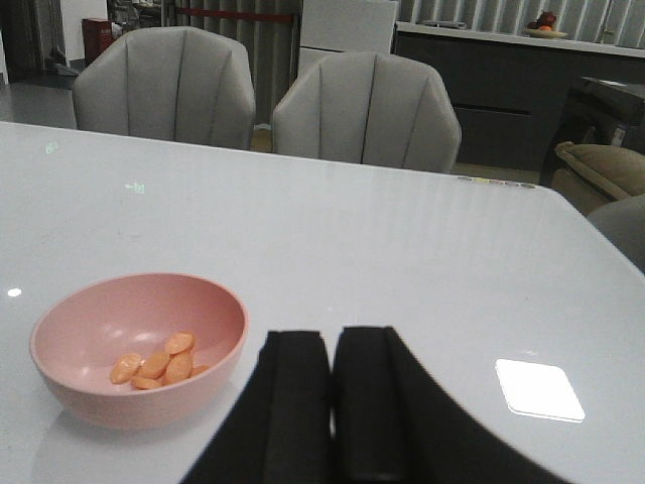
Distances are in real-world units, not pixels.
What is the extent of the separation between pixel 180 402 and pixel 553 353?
34.3 cm

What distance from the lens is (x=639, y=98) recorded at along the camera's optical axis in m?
1.703

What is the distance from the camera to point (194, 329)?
1.346ft

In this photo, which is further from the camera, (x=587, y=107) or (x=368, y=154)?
(x=587, y=107)

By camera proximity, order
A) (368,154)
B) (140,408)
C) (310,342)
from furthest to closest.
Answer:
(368,154) > (140,408) > (310,342)

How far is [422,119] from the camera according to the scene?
1.308 m

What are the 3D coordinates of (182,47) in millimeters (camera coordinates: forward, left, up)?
(1420, 386, 519)

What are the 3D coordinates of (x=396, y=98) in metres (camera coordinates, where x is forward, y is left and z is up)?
(1.346, -0.211, 0.357)

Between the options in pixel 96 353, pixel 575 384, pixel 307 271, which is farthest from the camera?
pixel 307 271

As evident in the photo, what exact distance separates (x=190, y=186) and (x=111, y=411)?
1.613 feet

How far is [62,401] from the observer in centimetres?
30.6

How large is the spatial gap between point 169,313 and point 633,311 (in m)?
0.492

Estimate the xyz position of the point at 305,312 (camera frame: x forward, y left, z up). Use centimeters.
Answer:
(48.1, 1.2, -7.9)

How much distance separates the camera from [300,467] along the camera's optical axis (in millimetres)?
78

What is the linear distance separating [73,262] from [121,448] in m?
0.259

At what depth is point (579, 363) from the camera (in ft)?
1.494

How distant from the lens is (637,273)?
0.641m

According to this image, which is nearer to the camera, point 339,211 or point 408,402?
point 408,402

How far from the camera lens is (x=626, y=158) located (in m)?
1.482

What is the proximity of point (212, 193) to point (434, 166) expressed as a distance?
2.381ft

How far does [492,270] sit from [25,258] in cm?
51.9

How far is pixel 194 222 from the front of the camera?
637mm
